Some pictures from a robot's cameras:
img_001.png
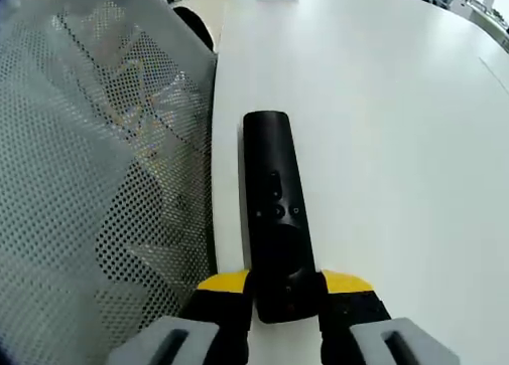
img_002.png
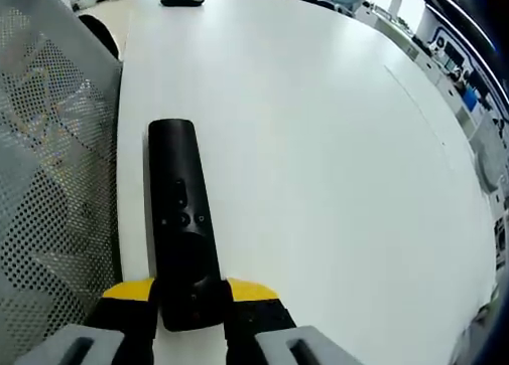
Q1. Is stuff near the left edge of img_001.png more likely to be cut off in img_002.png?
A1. yes

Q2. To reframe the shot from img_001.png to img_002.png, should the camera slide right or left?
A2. right

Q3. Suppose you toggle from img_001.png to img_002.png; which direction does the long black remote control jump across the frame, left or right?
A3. left

